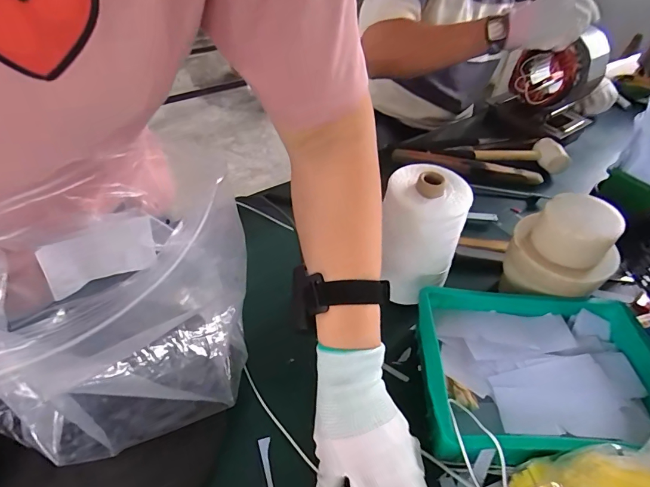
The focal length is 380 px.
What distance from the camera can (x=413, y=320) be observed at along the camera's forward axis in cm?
49.3

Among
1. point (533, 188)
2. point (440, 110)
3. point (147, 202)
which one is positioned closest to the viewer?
point (147, 202)

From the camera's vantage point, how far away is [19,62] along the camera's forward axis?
7.02 inches

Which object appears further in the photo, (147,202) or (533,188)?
(533,188)

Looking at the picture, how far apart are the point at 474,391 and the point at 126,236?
37.2cm

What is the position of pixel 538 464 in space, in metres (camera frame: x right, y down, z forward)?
(0.196, 0.204, 0.347)

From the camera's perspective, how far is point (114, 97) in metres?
0.226

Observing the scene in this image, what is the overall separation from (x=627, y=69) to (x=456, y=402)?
3.790ft

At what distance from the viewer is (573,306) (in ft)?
1.436

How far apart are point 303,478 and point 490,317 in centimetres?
27.0

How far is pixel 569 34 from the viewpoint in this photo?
27.13 inches

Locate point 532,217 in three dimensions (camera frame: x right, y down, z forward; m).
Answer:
(0.247, -0.030, 0.462)

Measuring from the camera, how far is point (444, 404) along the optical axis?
350 mm

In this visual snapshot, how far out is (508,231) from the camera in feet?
2.053

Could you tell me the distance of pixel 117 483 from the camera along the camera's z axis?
332mm

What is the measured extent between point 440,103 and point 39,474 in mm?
1006

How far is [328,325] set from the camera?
0.337m

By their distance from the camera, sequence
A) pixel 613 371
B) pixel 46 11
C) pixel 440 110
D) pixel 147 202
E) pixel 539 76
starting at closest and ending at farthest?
pixel 46 11 → pixel 147 202 → pixel 613 371 → pixel 539 76 → pixel 440 110

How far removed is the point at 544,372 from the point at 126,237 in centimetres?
43.9

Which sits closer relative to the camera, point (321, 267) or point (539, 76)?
point (321, 267)

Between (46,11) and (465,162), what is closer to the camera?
(46,11)

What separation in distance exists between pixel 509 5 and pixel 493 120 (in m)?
0.302

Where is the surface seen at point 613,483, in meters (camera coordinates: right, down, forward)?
(0.226, 0.189, 0.297)
